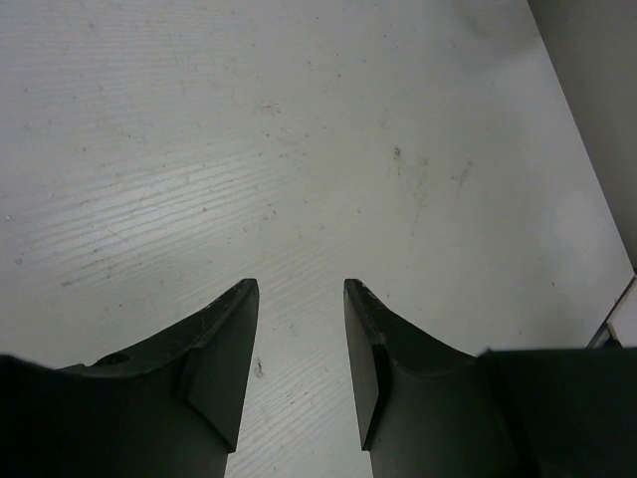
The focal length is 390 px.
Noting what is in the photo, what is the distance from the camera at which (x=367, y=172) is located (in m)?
0.291

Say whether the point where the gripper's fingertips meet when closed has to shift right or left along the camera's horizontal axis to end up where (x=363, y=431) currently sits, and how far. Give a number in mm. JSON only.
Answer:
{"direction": "right", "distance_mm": 19}

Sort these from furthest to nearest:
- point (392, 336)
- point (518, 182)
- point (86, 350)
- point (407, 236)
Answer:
point (518, 182), point (407, 236), point (86, 350), point (392, 336)

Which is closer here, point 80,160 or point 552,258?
point 80,160

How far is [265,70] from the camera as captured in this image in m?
0.256

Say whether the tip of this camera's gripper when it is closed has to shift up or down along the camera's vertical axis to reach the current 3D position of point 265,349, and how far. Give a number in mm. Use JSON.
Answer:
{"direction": "down", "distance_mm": 42}

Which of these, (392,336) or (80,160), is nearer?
(392,336)

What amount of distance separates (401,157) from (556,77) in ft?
1.224

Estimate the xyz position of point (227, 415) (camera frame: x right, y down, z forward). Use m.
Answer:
(-0.023, 0.046, 0.104)

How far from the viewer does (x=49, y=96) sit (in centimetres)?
18.3

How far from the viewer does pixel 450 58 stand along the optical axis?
38.4 cm

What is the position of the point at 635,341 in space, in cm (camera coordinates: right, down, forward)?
(39.9, 11.8, 47.2)

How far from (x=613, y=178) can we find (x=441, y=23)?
1.233 feet

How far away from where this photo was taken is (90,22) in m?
0.200

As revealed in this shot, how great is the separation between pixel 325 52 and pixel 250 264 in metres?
0.175

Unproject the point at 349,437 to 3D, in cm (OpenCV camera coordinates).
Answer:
(2.4, 11.9, 23.9)

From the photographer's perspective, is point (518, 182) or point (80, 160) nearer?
point (80, 160)

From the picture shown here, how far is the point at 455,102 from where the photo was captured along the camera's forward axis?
375mm

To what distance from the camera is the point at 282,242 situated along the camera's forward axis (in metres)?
0.238

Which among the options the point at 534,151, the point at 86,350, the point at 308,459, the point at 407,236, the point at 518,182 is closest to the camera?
the point at 86,350

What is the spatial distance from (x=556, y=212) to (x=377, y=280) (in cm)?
30.3

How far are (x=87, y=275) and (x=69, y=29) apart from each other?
0.125 m

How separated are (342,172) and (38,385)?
0.825 feet

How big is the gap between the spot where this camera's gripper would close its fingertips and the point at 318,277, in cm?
10.0

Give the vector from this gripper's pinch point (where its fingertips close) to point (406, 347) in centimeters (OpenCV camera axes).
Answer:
(2.4, 0.5, -6.9)

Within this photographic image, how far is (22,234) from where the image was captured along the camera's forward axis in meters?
0.167

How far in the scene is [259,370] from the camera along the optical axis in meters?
0.215
